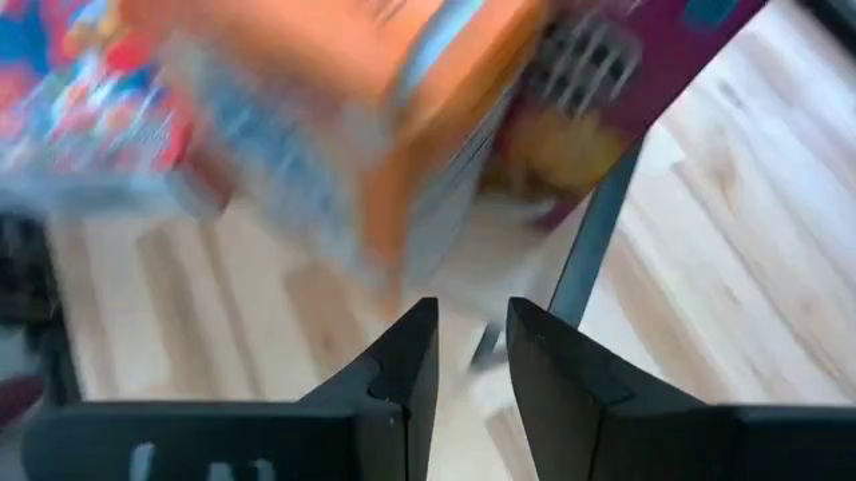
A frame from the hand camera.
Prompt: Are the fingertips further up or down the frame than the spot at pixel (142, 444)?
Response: Up

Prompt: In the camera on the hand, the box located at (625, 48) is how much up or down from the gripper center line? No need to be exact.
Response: Up by 0.06 m

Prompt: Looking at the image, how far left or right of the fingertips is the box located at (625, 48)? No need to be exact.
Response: Right by 0.03 m

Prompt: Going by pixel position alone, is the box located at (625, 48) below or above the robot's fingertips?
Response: Above

